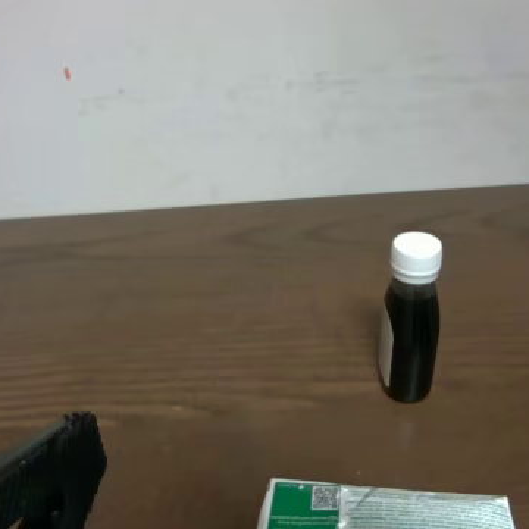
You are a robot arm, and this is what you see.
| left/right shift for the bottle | 5.8 cm to the right |
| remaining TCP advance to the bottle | 17.8 cm |
